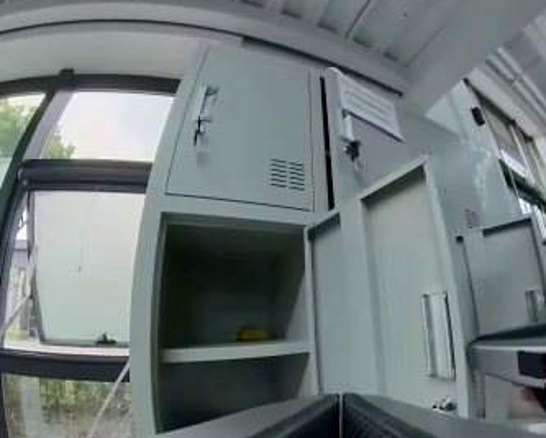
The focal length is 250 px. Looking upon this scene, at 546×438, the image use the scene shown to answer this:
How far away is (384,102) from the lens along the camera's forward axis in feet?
2.27

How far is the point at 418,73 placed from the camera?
1.51m

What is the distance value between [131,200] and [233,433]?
140.6 cm

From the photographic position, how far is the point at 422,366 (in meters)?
0.19

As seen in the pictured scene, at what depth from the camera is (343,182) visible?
1.576 feet

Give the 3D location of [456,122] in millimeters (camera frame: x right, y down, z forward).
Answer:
(1583, -971, 1852)

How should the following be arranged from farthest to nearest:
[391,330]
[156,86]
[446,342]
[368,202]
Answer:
[156,86] > [368,202] > [391,330] > [446,342]

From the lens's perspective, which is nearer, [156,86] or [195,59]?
[195,59]

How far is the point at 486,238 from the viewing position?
1.314 ft

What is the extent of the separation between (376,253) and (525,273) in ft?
1.15

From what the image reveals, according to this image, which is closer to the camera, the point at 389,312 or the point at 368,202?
the point at 389,312

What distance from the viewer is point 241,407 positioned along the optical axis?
1.965 ft

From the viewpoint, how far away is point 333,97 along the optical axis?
1.941ft

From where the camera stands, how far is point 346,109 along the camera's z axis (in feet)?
1.90

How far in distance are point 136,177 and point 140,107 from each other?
558 millimetres

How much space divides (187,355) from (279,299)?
1.083 ft

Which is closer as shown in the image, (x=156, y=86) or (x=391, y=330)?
(x=391, y=330)

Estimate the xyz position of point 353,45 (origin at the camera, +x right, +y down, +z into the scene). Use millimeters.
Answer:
(475, -1216, 1535)

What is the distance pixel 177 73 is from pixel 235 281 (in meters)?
1.41

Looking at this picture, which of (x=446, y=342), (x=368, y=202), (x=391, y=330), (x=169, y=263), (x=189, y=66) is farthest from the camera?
(x=189, y=66)

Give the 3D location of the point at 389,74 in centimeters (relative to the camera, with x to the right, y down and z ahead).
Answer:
(74.4, -104.9, 154.9)

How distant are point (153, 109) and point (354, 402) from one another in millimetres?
1760

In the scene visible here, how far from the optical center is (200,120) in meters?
0.46
